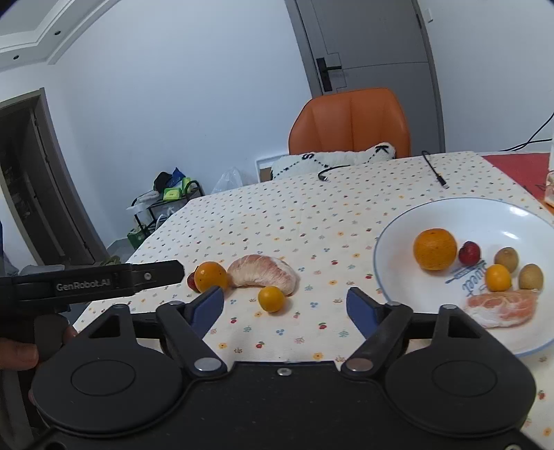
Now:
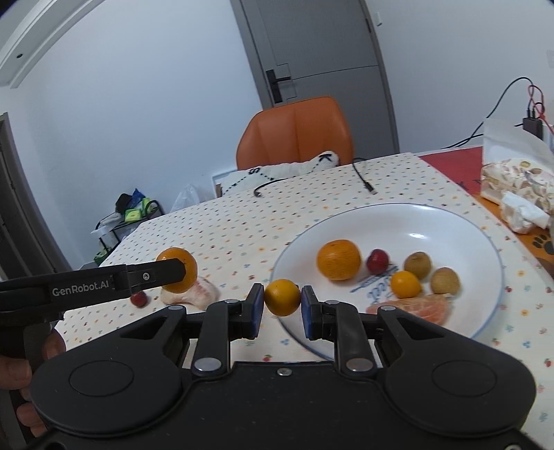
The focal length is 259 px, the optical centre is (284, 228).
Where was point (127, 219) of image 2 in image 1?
[165, 197]
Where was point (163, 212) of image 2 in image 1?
[203, 193]
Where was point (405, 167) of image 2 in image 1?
[470, 165]
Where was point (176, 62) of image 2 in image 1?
[224, 44]
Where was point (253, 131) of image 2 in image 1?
[307, 116]
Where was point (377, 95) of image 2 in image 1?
[426, 92]
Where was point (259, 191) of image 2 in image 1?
[323, 175]
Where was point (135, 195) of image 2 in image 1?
[175, 174]
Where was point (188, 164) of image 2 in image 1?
[232, 146]
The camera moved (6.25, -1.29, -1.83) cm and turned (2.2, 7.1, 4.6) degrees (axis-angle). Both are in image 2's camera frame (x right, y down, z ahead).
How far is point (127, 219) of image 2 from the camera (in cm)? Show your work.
In image 1: (165, 197)
Lens distortion: too large to triangulate
Estimated depth ~ 171.0 cm
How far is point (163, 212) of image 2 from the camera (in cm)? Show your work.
In image 1: (203, 193)
Lens distortion: too large to triangulate
Estimated depth ~ 194.0 cm
